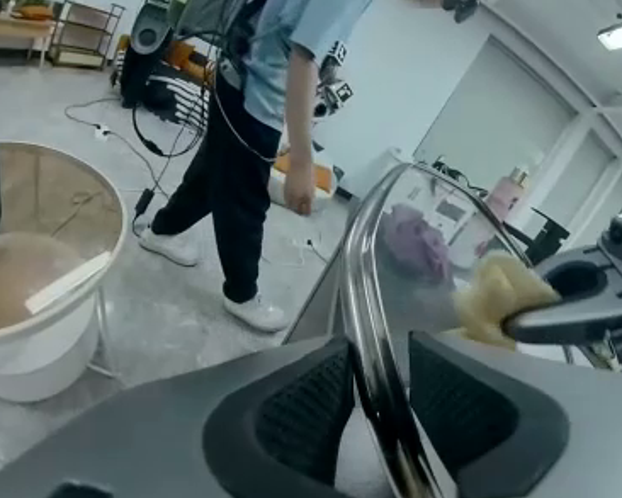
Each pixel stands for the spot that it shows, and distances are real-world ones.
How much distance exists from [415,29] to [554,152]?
2.292 metres

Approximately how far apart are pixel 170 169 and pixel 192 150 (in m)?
0.418

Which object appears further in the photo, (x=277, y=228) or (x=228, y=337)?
(x=277, y=228)

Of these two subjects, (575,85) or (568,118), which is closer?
(575,85)

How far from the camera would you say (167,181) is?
1587 mm

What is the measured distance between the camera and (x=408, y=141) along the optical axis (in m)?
2.464

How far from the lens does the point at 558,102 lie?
1842 mm

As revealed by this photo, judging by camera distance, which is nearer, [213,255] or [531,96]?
[213,255]

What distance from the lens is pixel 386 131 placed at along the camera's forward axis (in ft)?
8.067

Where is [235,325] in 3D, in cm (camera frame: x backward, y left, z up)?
(-108.9, 31.7, -31.7)

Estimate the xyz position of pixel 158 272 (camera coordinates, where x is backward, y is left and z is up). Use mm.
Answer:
(-1100, 659, -114)

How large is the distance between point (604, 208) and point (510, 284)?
451.1 cm

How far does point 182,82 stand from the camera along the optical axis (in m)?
2.182

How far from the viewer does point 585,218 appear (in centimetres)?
220.8

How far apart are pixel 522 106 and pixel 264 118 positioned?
3.155 meters

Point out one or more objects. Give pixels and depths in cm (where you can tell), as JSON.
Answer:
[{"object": "glass pot lid", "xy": [412, 254]}, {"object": "sponge", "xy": [497, 291], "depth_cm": 15.7}]

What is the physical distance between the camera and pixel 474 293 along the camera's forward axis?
16.6 cm

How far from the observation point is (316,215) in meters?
2.159
